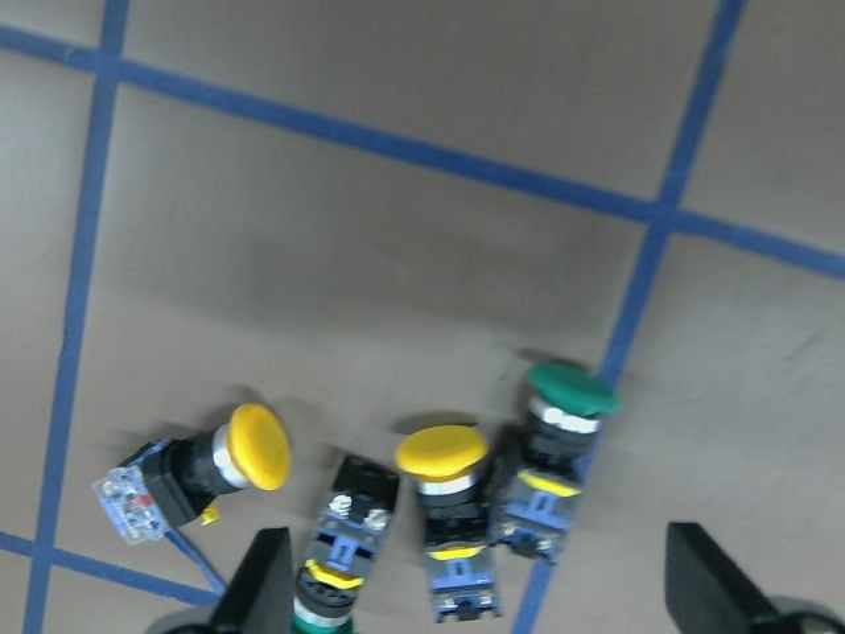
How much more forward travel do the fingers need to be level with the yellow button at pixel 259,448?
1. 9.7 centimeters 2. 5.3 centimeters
1
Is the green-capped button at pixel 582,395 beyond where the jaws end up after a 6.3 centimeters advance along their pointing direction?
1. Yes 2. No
1
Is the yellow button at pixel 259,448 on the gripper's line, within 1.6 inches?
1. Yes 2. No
2
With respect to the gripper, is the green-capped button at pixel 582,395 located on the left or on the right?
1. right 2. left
1
